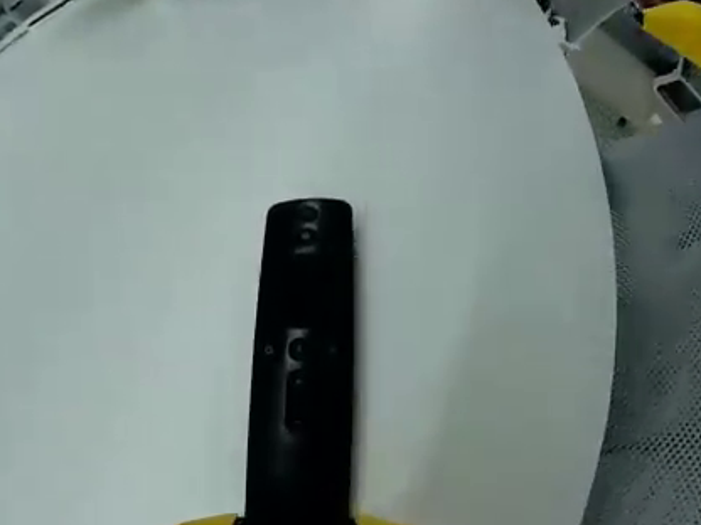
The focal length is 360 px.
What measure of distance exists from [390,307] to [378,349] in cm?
1.9

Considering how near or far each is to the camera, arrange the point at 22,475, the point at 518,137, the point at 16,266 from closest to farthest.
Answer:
1. the point at 22,475
2. the point at 16,266
3. the point at 518,137

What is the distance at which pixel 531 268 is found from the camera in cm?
16.6

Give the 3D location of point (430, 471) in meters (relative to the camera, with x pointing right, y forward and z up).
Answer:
(0.034, 0.119, -0.079)

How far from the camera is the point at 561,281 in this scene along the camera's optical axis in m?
0.16

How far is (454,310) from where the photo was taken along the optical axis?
0.15m

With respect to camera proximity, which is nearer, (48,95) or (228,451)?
(228,451)

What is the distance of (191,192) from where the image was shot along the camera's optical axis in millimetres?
170

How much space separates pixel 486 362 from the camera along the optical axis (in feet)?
0.46

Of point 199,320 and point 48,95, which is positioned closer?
point 199,320

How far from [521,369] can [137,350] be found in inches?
6.70

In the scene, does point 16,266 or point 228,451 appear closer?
point 228,451

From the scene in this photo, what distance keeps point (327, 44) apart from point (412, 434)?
0.898 ft

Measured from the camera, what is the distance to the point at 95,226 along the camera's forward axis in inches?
6.25

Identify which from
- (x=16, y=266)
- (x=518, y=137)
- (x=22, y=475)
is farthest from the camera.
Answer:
(x=518, y=137)

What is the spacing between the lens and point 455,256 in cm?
16.3

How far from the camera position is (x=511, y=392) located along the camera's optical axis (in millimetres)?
136

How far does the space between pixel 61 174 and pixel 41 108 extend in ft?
0.45

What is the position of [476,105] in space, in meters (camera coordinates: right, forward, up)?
(0.090, 0.224, 0.114)

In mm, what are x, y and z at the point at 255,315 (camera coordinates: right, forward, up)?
(-39, 143, -22)

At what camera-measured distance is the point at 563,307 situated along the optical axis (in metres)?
0.16

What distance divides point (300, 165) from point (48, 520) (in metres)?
0.22

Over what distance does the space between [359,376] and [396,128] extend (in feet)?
0.47
